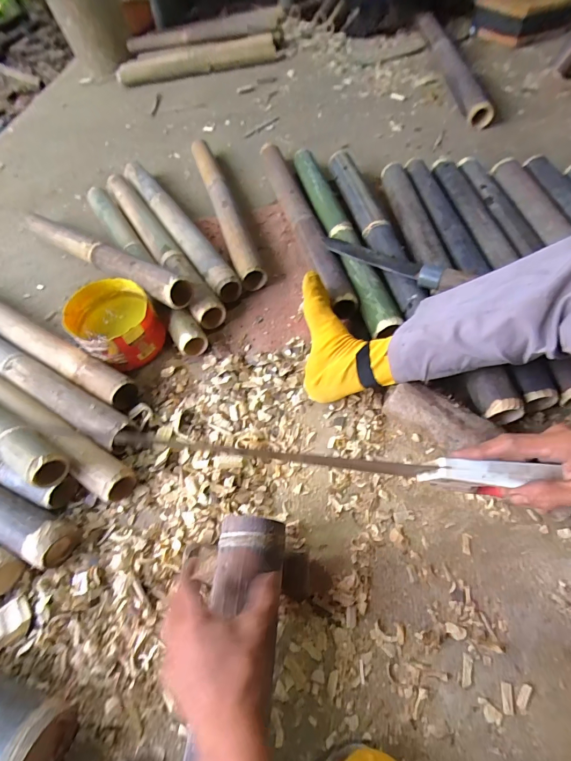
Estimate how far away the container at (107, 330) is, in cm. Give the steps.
Edges: (82, 286), (151, 362)
Physical size ≈ 19.6 cm
Size in the image = sqrt((151 - 82)^2 + (362 - 286)^2) = 103 px
Focal length ≈ 360 px
Depth = focal length * physical size / size in the image = 360 * 19.6 / 103 = 68.5 cm
